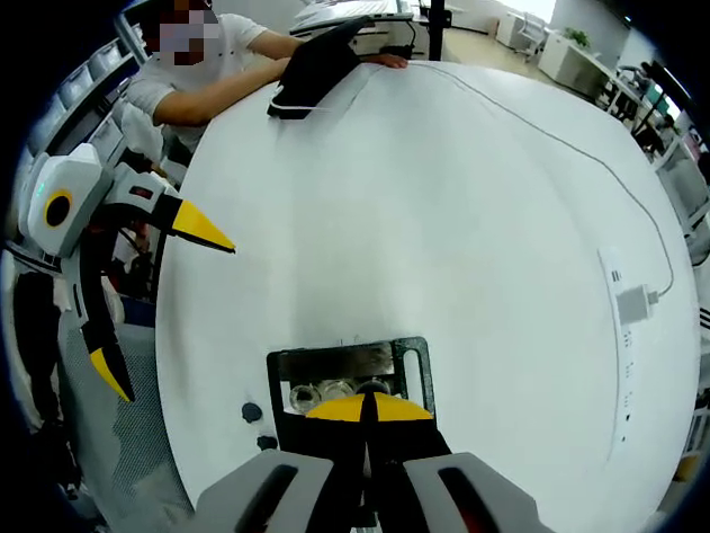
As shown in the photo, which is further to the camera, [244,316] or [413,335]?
[244,316]

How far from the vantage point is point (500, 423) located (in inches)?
5.78

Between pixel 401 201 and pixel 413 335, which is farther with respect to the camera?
pixel 401 201

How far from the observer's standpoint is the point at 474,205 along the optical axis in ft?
0.712

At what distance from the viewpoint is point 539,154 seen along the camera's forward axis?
233 millimetres

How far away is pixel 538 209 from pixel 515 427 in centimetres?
23.1

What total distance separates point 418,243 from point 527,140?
25.6 cm

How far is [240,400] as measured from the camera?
18.2 centimetres

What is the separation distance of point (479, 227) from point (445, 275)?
65mm

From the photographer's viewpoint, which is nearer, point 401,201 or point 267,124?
point 401,201

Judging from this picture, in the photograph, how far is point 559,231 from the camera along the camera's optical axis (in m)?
0.196

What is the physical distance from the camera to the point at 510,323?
0.576 feet

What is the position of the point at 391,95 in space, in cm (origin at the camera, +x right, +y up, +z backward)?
(5.2, 26.6, -29.7)

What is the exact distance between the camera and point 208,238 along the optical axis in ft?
0.422

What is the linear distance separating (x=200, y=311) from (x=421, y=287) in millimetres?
228

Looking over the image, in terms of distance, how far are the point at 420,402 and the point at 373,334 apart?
7.0cm

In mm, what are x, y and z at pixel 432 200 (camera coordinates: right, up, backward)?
(77, 67, -224)

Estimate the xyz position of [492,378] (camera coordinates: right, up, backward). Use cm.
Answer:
(11.7, -9.4, -16.3)

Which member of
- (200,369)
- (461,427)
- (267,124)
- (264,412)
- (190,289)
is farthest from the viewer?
(267,124)

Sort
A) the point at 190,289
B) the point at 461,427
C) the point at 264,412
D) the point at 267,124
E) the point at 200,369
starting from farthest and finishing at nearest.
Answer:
the point at 267,124, the point at 190,289, the point at 200,369, the point at 264,412, the point at 461,427

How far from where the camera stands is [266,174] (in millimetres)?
267

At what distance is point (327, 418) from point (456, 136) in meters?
0.316

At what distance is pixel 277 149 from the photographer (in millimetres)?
281
